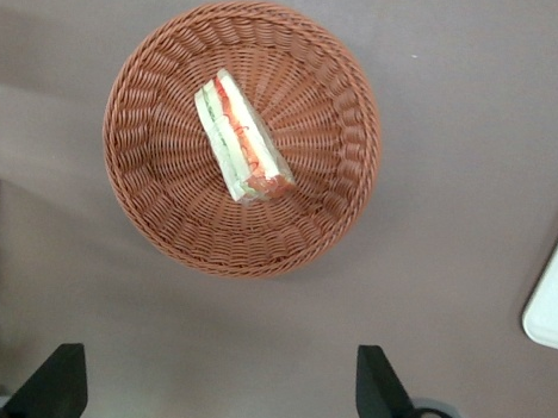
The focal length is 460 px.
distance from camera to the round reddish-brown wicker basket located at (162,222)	529 mm
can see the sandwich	Yes
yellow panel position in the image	Yellow panel not visible
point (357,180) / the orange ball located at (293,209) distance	No orange ball in this image
